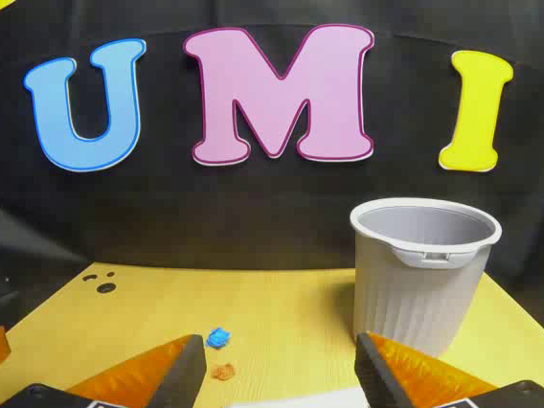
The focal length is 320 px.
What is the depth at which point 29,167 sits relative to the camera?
21.93 inches

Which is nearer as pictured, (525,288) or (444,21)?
(444,21)

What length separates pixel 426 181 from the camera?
1.921 ft

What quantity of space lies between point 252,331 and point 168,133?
45.2 cm

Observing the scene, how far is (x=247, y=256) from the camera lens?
684 millimetres

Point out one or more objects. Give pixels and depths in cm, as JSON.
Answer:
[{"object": "ribbed white bin", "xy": [421, 277], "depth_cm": 31.8}]

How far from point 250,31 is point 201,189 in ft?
1.206

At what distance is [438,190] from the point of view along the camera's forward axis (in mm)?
591

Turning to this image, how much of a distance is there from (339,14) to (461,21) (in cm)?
27.0

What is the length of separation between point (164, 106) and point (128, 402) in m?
0.575

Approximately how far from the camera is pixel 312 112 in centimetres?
53.9

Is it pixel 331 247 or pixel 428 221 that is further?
pixel 331 247

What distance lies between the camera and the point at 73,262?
69.3 centimetres

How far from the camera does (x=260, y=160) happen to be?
58.6 centimetres

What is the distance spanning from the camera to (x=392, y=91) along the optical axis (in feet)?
1.691

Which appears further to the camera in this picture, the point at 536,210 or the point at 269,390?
the point at 536,210

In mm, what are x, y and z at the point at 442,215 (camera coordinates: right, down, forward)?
(281, 22, 452)

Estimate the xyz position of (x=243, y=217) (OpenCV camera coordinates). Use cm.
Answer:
(-5.9, 3.3, 64.1)
